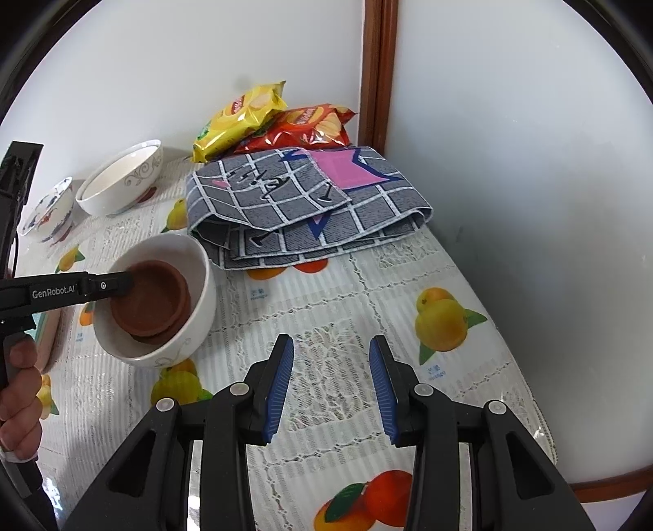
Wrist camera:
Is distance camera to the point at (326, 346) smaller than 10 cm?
No
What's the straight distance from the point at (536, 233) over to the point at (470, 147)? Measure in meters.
About 0.16 m
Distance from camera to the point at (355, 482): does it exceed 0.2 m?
No
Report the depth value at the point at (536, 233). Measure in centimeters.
About 23 cm
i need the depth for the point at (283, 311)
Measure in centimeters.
About 22 cm
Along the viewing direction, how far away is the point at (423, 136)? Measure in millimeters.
About 388 mm
